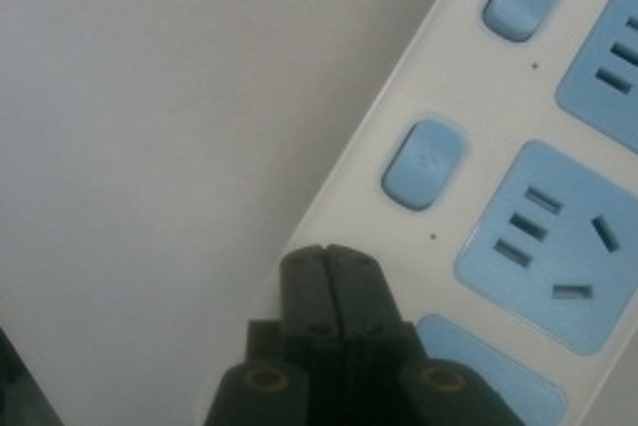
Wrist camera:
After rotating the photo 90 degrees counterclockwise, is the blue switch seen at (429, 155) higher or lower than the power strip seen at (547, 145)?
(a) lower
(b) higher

(a) lower

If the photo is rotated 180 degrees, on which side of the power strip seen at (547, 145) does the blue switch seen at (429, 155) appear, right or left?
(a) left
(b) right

(b) right

